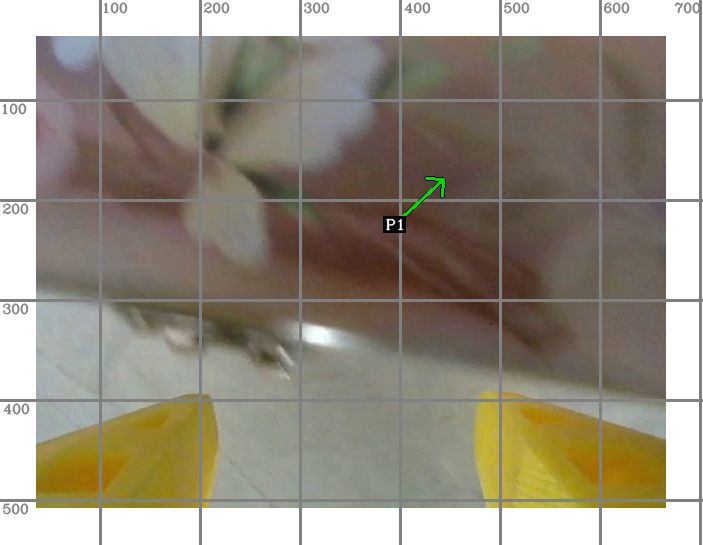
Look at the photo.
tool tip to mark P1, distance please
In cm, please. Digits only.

6.4

